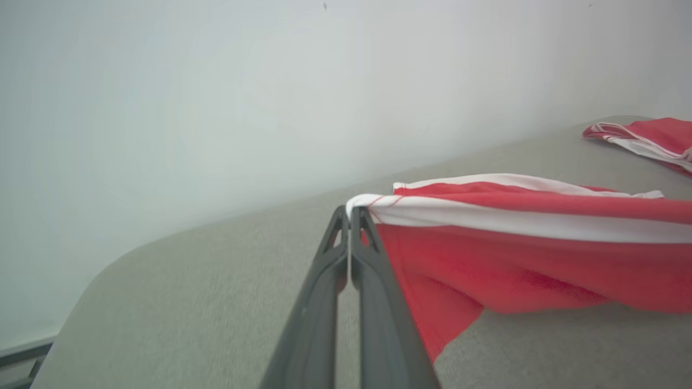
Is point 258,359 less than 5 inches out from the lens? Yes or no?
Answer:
no
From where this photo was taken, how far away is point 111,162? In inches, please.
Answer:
17.9 inches
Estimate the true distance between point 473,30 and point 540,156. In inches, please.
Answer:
10.9 inches
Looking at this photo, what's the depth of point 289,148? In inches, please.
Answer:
20.7 inches
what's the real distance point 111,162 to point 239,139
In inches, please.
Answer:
8.9 inches
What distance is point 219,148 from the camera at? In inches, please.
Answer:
19.3 inches
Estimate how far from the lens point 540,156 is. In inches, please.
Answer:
17.2 inches
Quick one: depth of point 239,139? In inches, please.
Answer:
19.4 inches
